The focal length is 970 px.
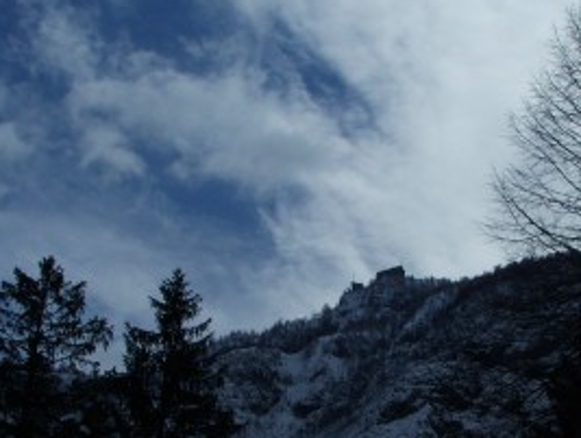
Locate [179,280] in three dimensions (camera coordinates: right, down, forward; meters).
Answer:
(-2.65, 1.47, 23.90)

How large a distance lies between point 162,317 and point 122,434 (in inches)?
119

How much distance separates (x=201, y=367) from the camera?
22420 millimetres

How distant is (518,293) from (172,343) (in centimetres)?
1338

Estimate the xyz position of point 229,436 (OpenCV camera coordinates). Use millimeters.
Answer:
(-1349, 4910, 22286)

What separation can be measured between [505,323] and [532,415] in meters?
1.65

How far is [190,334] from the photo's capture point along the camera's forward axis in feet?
75.7

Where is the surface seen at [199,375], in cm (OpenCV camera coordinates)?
(-203, 352, 2221)

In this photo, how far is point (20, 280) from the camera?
20215 millimetres

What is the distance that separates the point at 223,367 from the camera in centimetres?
2424

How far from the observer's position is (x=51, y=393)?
1945 centimetres

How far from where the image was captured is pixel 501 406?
10.1 metres

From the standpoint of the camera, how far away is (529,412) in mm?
11615

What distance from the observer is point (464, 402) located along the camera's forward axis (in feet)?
38.0

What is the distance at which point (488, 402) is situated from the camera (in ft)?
33.9

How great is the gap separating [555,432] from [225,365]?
9.66 m

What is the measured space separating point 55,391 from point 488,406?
11.6 m
